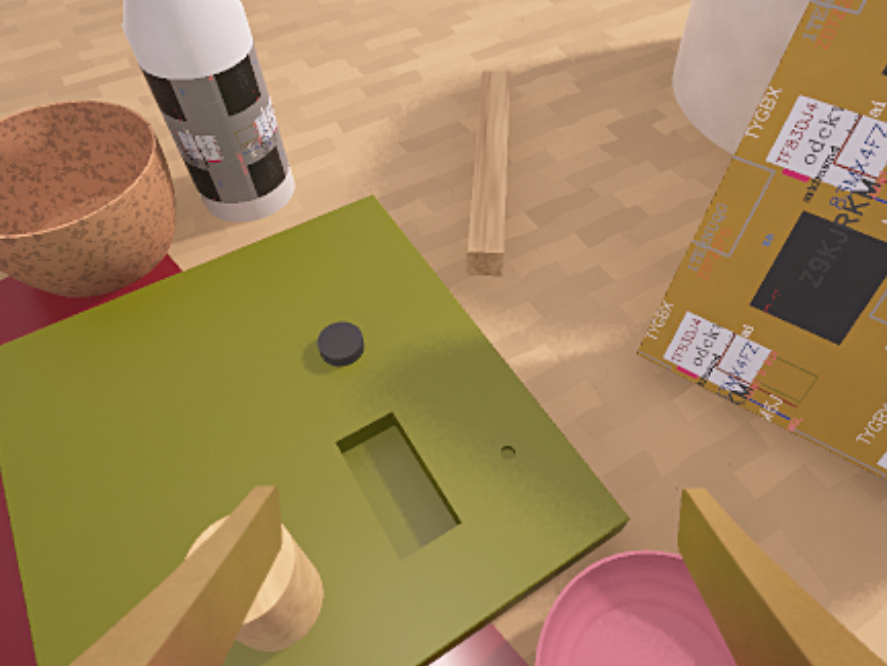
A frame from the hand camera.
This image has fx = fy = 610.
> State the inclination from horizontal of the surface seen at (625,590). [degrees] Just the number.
40
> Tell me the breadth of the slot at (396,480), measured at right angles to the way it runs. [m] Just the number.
0.027
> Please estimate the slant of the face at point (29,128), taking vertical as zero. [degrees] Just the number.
2
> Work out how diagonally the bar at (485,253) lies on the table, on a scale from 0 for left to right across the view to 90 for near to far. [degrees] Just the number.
85
